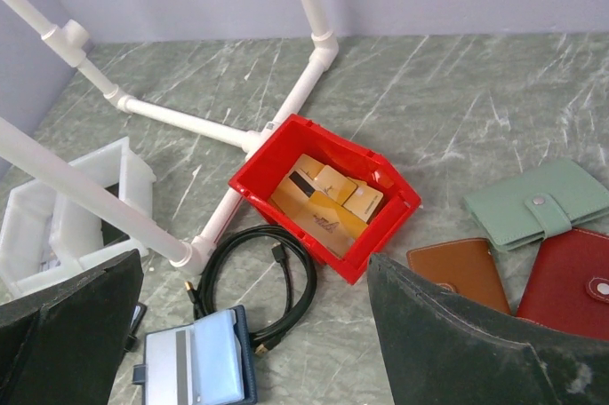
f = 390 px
Sideways, where's the card holder @ (528, 208) compared to the fingertips? Give it in millimeters. Reply in plain English.
The sideways correction needed to align the end effector with the card holder @ (528, 208) is 255 mm right.
Does the TCP fall short of the card holder @ (528, 208) after 200 mm along its heading?
nope
